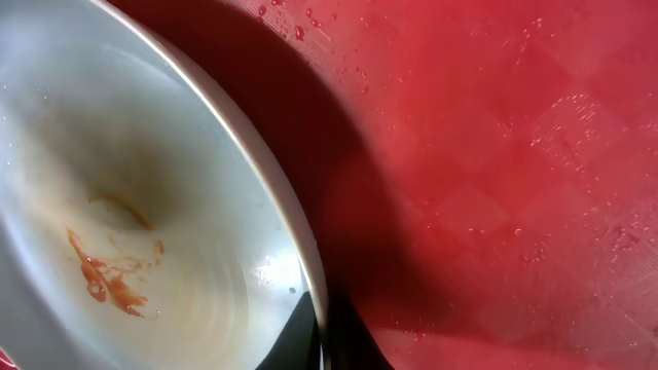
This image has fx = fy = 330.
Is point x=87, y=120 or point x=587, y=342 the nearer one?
point x=587, y=342
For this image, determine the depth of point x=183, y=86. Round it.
approx. 9 centimeters
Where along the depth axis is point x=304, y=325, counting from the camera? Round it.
approx. 7 centimeters
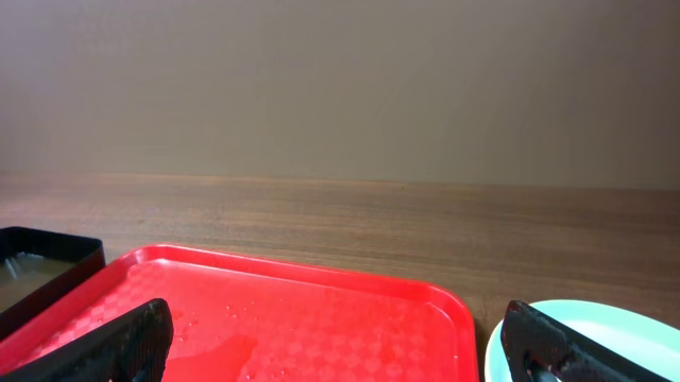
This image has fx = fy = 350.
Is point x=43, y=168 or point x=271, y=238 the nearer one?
point x=271, y=238
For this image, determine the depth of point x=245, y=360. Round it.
approx. 30 centimeters
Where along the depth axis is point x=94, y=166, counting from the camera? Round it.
approx. 73 centimeters
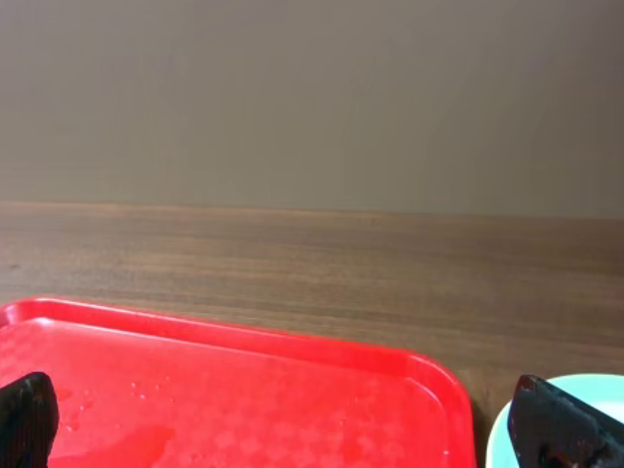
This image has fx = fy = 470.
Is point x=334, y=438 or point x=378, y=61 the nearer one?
point x=334, y=438
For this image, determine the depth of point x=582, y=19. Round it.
approx. 51 centimeters
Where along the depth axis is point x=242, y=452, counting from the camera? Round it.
approx. 30 centimeters
